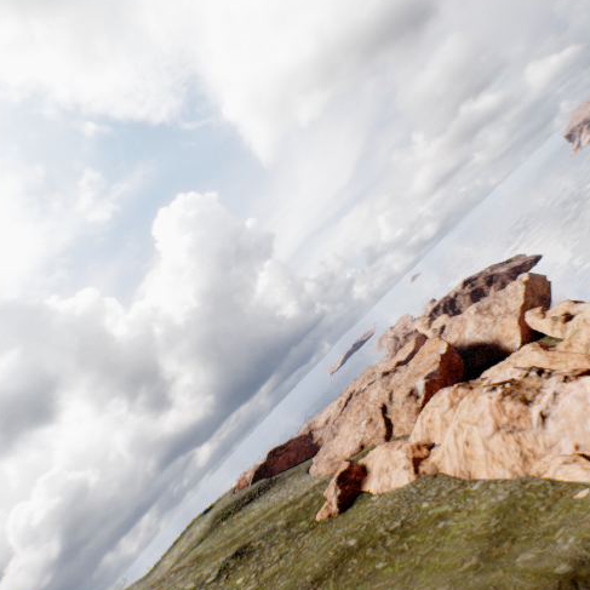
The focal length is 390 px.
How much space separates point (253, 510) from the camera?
70.7 m

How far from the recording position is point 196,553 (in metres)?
63.8

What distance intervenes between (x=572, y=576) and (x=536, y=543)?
461 cm

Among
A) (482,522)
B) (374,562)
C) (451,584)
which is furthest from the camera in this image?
(374,562)

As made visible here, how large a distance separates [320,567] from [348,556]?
8.83ft

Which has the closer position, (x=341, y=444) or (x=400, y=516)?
(x=400, y=516)

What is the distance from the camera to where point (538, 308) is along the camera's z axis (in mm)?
75375

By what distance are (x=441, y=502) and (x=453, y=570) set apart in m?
12.3

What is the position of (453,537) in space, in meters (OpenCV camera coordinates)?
(10.47, 16.16, 26.22)

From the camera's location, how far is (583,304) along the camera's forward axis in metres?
67.0

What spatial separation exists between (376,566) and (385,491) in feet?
57.9

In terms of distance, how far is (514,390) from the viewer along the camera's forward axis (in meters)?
33.5

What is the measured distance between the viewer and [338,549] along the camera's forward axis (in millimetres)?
33936

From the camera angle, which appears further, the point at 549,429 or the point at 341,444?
the point at 341,444

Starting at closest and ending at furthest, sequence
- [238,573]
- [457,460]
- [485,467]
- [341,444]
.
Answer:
[485,467] → [457,460] → [238,573] → [341,444]

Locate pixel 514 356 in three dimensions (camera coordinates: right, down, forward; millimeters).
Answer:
(31908, 9157, 58212)

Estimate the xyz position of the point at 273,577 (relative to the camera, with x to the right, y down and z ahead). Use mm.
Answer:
(-2185, 27058, 36907)

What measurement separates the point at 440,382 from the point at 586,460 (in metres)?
43.2

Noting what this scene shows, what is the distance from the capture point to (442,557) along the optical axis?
955 inches

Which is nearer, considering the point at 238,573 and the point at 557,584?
the point at 557,584

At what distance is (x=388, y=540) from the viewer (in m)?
31.3

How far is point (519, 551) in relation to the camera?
798 inches

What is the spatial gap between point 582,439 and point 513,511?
765cm
